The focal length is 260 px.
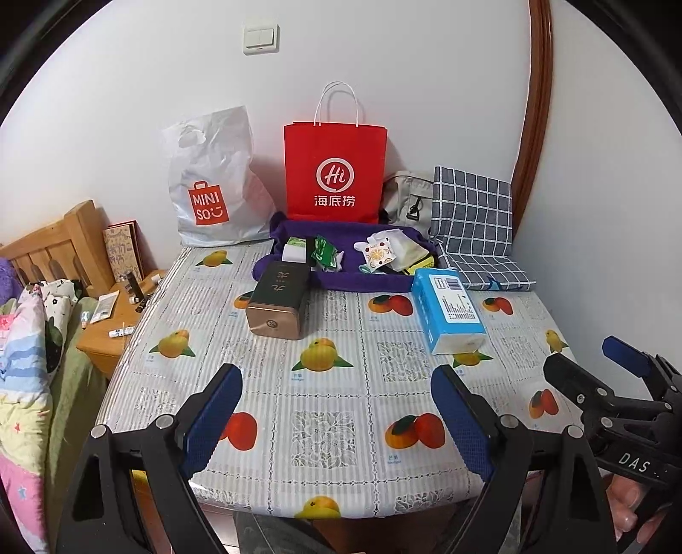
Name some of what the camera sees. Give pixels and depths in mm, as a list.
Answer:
- fruit-print table (324, 384): 352 mm
- white plastic bag (213, 184): 457 mm
- checked cloth (473, 221): 579 mm
- dark tin (279, 299): 382 mm
- red paper bag (335, 170): 547 mm

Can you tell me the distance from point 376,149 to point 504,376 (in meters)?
0.526

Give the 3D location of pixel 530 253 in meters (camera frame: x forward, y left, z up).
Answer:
(0.681, -0.636, 0.139)

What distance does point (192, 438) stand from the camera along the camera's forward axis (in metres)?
0.064

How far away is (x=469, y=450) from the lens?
0.231ft

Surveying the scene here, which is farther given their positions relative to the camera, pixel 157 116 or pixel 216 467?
pixel 157 116

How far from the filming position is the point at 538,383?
345mm

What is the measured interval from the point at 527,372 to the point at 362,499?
35.0 cm

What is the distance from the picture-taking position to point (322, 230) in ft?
2.058

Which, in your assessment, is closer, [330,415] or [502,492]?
[502,492]

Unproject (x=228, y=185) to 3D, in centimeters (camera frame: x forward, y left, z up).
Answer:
(46.8, 22.0, 22.6)

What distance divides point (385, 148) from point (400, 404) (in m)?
0.518

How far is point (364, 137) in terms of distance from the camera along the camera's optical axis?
1.636 feet

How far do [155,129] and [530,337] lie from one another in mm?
1085

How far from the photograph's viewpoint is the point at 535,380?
350mm

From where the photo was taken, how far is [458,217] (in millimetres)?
566

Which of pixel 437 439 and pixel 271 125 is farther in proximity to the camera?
pixel 271 125

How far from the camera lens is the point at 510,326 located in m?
0.451
